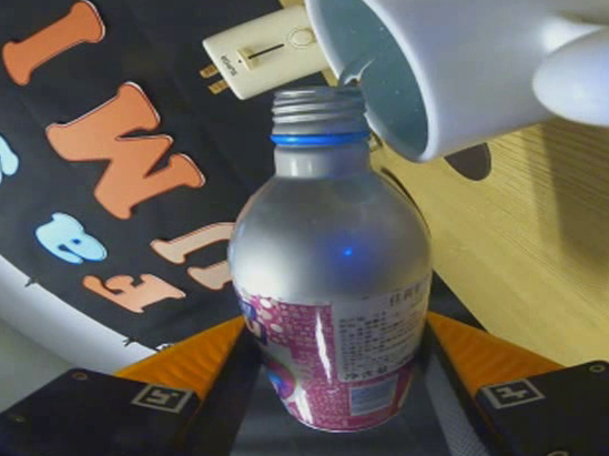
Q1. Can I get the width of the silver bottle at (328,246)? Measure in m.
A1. 0.061m

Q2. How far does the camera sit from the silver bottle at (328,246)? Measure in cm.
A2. 9.5cm

